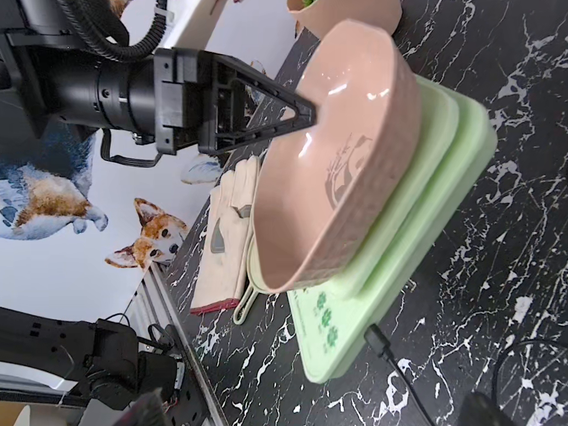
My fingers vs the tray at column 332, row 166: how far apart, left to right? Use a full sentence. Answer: The side-to-side move that centers the gripper on the tray at column 332, row 166 is 0.012 m to the right.
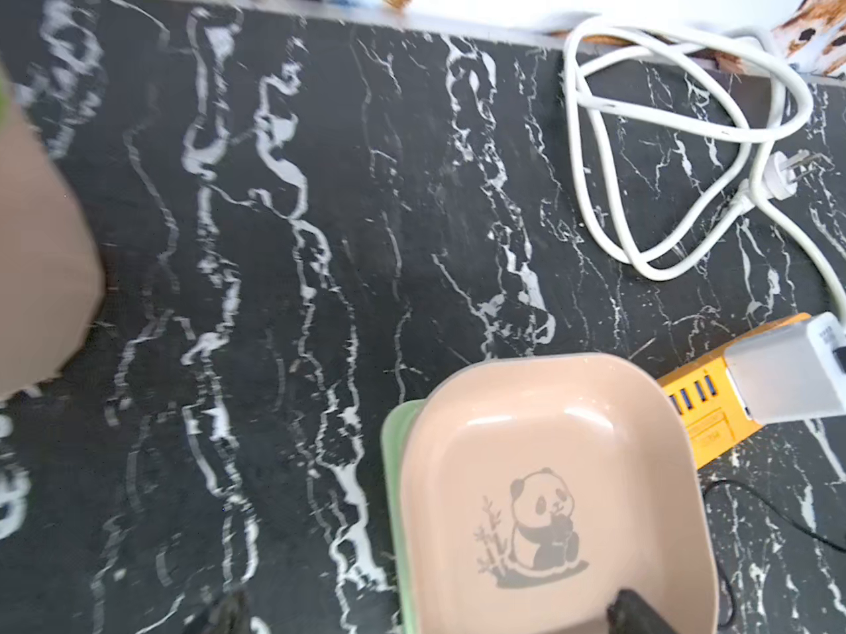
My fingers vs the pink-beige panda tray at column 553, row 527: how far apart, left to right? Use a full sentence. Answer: The side-to-side move that centers the gripper on the pink-beige panda tray at column 553, row 527 is 0.061 m to the right.
